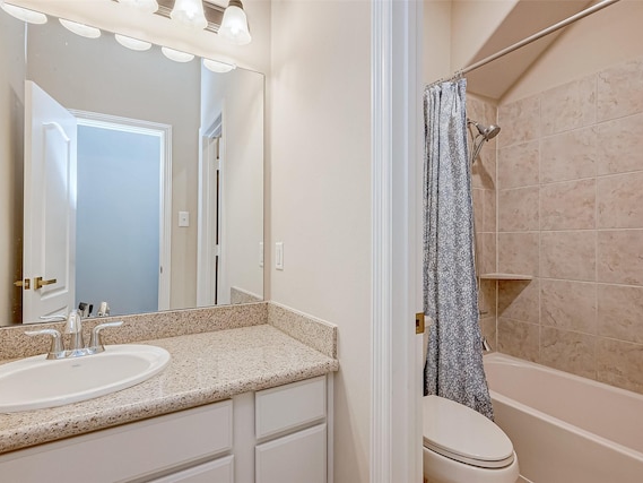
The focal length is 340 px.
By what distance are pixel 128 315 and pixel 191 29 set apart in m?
1.18

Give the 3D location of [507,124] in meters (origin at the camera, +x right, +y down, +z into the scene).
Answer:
(1.27, -0.79, 2.28)

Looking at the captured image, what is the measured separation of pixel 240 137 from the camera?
61.9 inches

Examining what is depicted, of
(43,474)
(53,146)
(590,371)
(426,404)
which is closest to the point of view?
(43,474)

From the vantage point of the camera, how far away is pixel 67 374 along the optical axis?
101 cm

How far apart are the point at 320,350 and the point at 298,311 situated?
0.20m

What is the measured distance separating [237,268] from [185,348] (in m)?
0.44

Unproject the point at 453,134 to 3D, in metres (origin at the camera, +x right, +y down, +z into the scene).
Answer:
(0.67, -0.54, 1.70)

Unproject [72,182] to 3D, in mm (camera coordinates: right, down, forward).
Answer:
(-903, -213, 1214)

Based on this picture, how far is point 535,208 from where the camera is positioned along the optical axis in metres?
2.15

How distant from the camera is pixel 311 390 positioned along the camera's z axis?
3.49ft

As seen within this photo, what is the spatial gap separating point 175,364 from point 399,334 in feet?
2.26

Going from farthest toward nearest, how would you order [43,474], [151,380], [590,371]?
[590,371] > [151,380] > [43,474]

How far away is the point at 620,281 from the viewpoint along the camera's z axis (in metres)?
1.80

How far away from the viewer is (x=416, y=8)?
36.9 inches

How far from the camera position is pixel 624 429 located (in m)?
1.70

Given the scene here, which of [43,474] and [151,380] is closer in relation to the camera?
[43,474]

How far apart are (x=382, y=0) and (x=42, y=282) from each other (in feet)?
4.62

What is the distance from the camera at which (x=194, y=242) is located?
58.7 inches

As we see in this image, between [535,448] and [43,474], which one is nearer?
[43,474]

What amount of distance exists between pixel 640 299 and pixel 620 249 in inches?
10.5

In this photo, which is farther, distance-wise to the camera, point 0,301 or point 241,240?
point 241,240

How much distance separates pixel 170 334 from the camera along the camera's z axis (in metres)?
1.32
